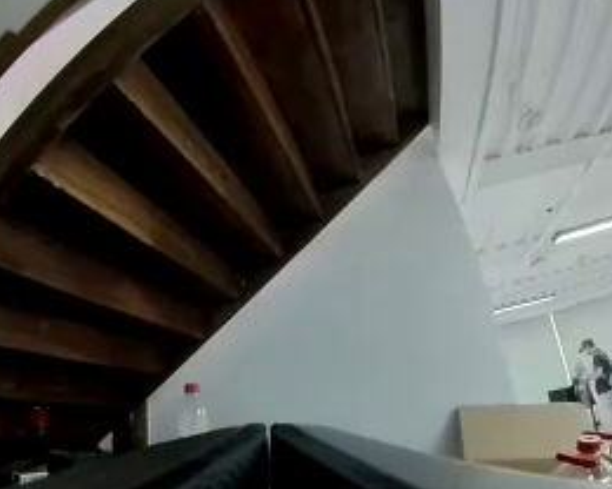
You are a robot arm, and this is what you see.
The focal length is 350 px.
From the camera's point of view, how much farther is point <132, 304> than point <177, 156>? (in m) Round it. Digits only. 0.3
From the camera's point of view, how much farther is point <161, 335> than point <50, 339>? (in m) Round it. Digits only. 0.5
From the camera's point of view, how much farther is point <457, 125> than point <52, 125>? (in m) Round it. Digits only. 1.1
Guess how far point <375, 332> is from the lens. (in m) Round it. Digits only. 1.6
